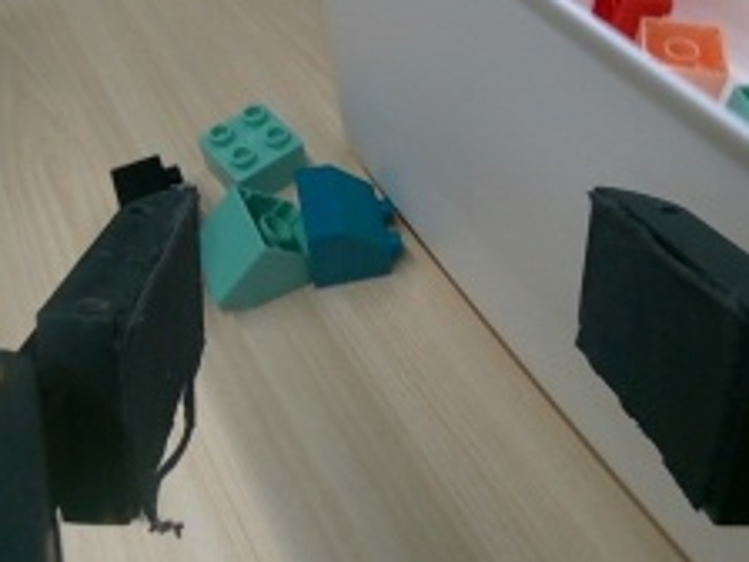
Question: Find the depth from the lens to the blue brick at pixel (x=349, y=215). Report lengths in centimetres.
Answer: 24.9

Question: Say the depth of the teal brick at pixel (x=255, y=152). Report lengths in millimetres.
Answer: 282

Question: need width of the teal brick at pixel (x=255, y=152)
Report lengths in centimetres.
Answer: 3.6

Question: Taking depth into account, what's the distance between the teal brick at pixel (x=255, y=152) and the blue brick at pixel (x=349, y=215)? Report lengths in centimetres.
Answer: 5.4

